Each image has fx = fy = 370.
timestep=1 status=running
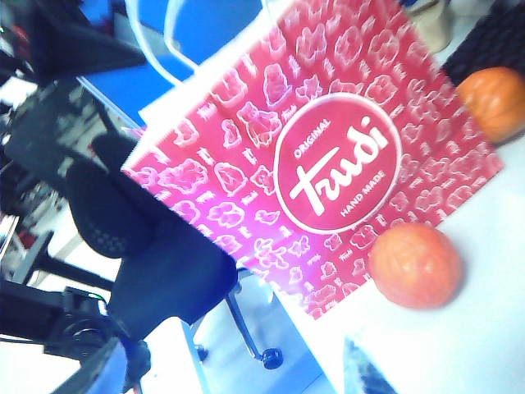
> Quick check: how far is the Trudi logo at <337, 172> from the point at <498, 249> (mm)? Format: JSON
{"answer_mm": 161}
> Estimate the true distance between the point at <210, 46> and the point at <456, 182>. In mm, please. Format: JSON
{"answer_mm": 424}
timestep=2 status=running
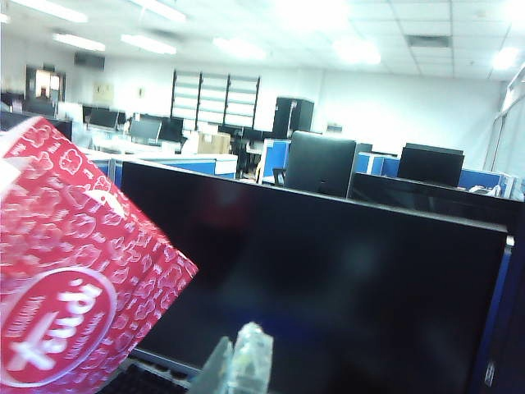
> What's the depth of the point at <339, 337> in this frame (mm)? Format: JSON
{"answer_mm": 593}
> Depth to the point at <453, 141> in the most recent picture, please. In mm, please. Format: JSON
{"answer_mm": 5884}
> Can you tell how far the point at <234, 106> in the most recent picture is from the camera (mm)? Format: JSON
{"answer_mm": 6682}
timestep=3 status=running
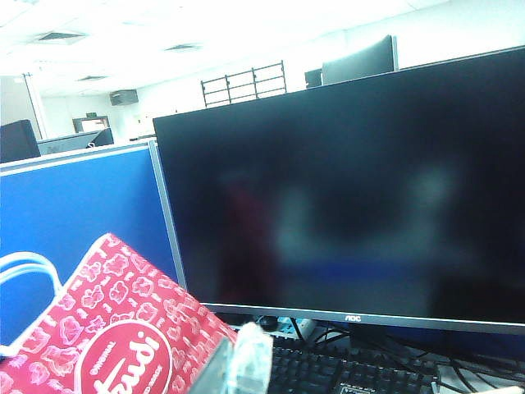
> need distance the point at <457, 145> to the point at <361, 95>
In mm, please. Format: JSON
{"answer_mm": 137}
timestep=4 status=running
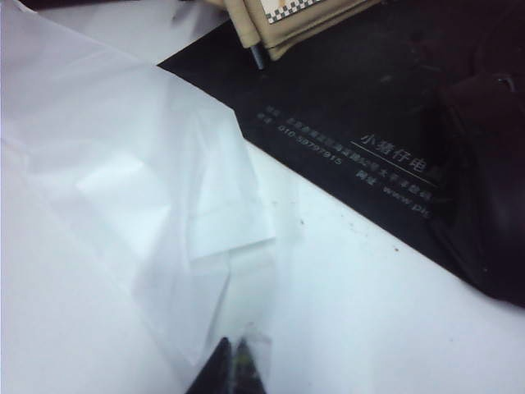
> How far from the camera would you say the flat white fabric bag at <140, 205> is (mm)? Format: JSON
{"answer_mm": 194}
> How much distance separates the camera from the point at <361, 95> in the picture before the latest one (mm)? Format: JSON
{"answer_mm": 505}
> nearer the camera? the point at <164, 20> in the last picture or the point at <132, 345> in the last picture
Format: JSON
{"answer": "point at <132, 345> in the last picture"}
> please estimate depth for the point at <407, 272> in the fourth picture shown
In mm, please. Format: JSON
{"answer_mm": 157}
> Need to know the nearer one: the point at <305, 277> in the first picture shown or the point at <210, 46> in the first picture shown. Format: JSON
{"answer": "point at <305, 277> in the first picture shown"}
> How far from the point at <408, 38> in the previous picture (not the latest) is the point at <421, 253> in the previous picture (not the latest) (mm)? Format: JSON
{"answer_mm": 6170}
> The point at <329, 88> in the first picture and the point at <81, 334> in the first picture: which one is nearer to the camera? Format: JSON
{"answer": "point at <329, 88> in the first picture"}
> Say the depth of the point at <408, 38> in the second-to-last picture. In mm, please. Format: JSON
{"answer_mm": 5808}
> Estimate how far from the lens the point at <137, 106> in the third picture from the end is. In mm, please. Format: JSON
{"answer_mm": 6900}
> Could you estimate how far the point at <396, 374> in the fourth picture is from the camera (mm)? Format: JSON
{"answer_mm": 135}
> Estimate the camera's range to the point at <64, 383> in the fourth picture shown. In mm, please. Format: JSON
{"answer_mm": 148}
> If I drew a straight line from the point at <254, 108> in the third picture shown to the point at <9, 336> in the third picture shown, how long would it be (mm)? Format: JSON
{"answer_mm": 595}
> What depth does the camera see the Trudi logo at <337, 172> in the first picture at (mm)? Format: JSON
{"answer_mm": 330}
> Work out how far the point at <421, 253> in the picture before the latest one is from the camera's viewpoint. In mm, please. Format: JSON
{"answer_mm": 528}
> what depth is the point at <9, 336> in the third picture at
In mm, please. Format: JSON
{"answer_mm": 670}
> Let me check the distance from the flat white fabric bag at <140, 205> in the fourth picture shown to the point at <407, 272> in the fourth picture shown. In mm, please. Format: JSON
{"answer_mm": 133}
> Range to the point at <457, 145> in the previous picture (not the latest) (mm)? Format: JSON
{"answer_mm": 476}
